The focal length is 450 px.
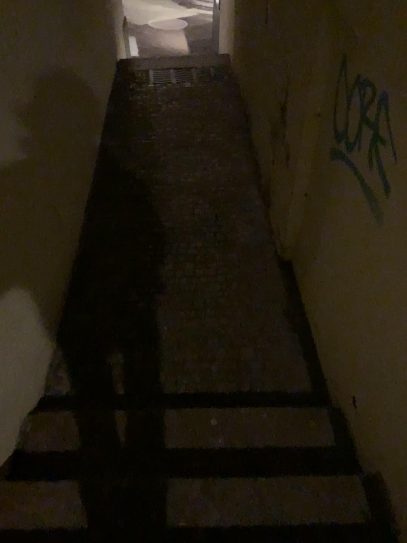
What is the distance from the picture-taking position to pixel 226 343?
238 centimetres

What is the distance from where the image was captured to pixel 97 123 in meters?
4.00

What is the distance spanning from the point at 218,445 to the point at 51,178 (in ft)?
5.31

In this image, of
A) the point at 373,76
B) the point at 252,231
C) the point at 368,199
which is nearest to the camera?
the point at 373,76

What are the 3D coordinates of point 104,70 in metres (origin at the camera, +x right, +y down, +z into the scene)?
(-0.96, -1.90, 4.39)

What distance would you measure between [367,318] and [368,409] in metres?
0.33

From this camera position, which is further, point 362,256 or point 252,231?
point 252,231

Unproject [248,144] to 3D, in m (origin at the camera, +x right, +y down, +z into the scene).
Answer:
(0.39, -1.03, 3.85)

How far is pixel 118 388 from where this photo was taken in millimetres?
2186

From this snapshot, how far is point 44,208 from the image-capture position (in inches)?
90.8

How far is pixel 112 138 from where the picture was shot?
13.1ft

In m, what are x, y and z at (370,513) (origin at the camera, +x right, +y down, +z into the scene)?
(0.56, 0.82, 1.51)

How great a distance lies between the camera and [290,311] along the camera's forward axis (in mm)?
2527

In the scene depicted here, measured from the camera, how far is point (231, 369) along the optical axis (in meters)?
2.26

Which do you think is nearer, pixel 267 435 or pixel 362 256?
pixel 362 256

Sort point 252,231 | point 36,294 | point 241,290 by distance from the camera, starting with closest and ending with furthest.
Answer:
point 36,294 → point 241,290 → point 252,231

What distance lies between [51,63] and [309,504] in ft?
8.41

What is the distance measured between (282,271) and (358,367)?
1096 millimetres

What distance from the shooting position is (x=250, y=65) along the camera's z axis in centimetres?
375

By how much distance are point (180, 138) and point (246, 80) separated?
0.81 m

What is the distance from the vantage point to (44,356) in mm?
2221

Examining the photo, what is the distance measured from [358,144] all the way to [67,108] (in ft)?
6.68

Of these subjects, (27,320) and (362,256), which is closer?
(362,256)
